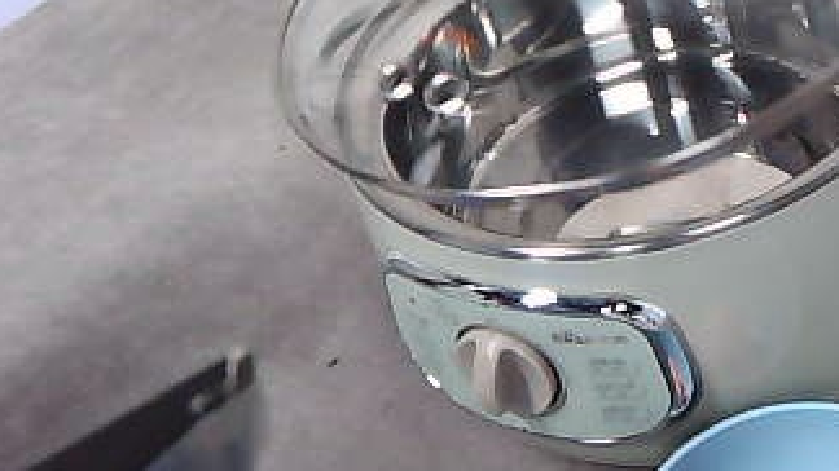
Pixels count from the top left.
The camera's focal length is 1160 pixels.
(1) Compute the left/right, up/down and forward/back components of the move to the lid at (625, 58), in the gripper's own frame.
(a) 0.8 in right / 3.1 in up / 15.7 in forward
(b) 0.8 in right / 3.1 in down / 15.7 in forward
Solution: b
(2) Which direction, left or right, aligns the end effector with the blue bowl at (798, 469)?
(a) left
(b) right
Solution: b
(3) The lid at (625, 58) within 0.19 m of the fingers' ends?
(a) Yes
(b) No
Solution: b
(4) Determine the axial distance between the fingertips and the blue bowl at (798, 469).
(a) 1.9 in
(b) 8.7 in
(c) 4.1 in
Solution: b
